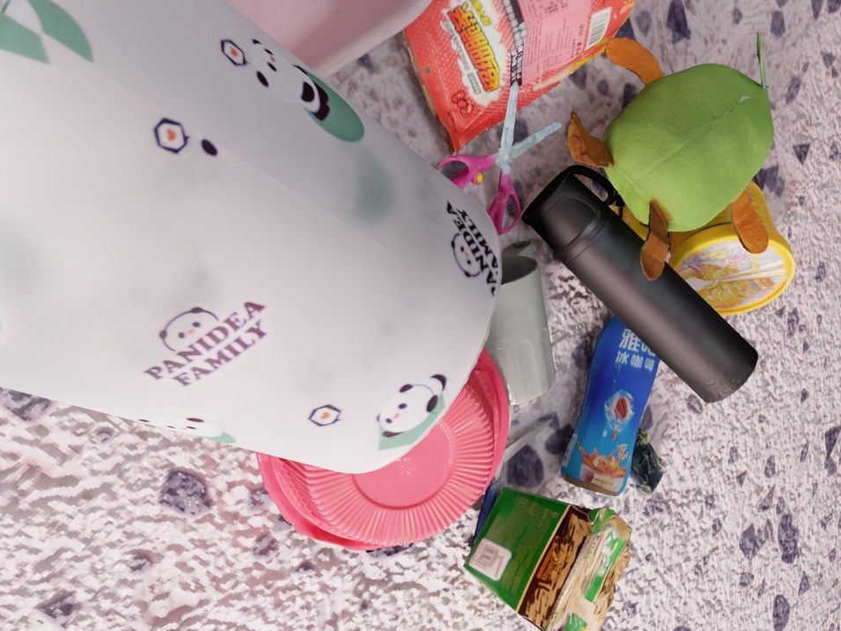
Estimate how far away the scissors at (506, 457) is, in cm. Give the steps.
Edges: (550, 417), (471, 546)
True size across the line of sight ≈ 13.3 cm
Size in pixels = √((550 − 471)² + (546 − 417)²) = 151 px
Focal length ≈ 800 px
Depth = focal length × true size ÷ size in pixels = 800 × 13.3 ÷ 151 = 70.5 cm
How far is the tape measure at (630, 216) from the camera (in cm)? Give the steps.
Edges: (614, 203), (648, 234)
True size across the line of sight ≈ 4.5 cm
Size in pixels = √((648 − 614)² + (234 − 203)²) = 46 px
Depth = focal length × true size ÷ size in pixels = 800 × 4.5 ÷ 46 = 78.3 cm
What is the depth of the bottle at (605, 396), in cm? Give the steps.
Edges: (633, 332), (588, 490)
True size across the line of sight ≈ 15.9 cm
Size in pixels = √((633 − 588)² + (490 − 332)²) = 164 px
Depth = focal length × true size ÷ size in pixels = 800 × 15.9 ÷ 164 = 77.6 cm
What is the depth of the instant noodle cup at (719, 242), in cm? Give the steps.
Edges: (669, 265), (765, 198)
True size across the line of sight ≈ 11.5 cm
Size in pixels = √((765 − 669)² + (265 − 198)²) = 117 px
Depth = focal length × true size ÷ size in pixels = 800 × 11.5 ÷ 117 = 78.6 cm
